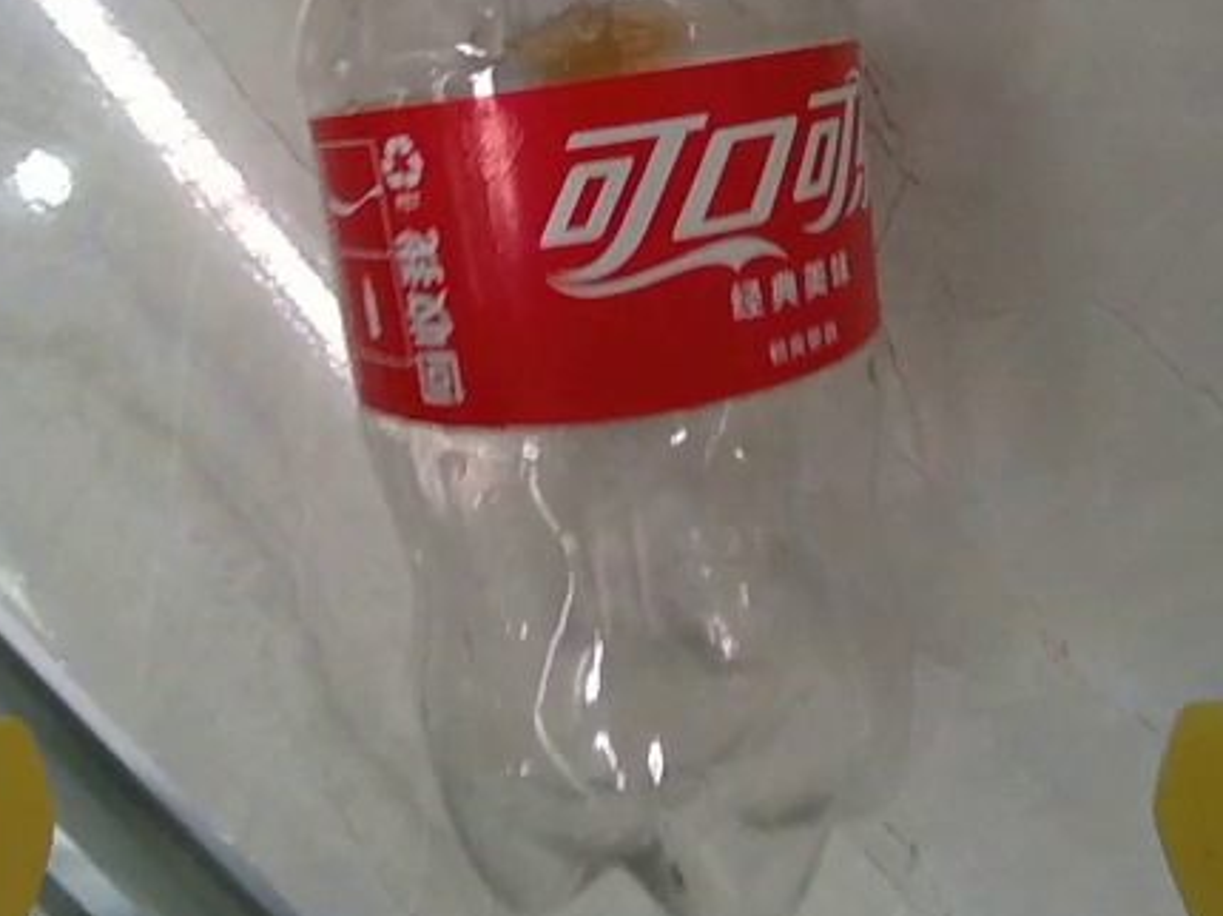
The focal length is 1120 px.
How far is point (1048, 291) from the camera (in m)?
0.155
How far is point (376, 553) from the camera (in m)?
0.177
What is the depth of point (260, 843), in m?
0.196
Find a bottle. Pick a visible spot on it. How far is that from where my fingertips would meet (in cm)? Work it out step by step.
Where the fingertips would meet: at (596, 769), depth ≈ 9.3 cm
Bottle: at (581, 81), depth ≈ 9.7 cm
Ahead = object depth − fingertip depth = 9.7 − 9.3 = 0.4 cm
Right of the fingertips ≈ -0.1 cm
Down from the fingertips ≈ -5.8 cm
Straight-line distance = √(ahead² + right² + down²) = √(0.4² + (-0.1)² + (-5.8)²) = 5.8 cm
